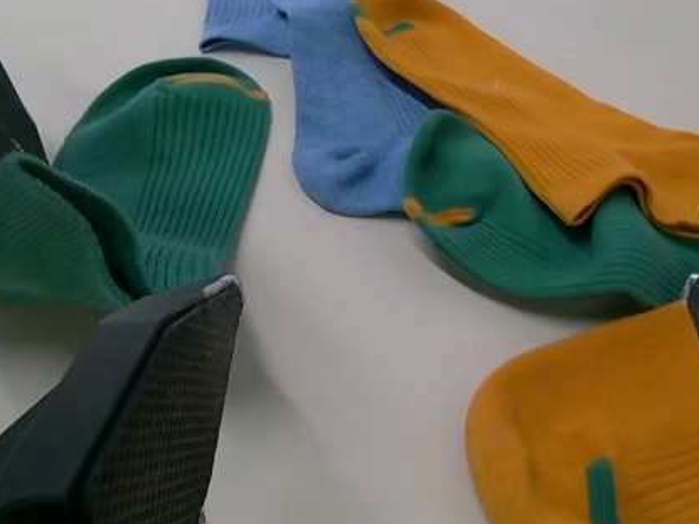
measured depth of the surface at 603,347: 197 millimeters
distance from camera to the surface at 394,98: 297 millimeters
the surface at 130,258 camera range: 176 millimeters
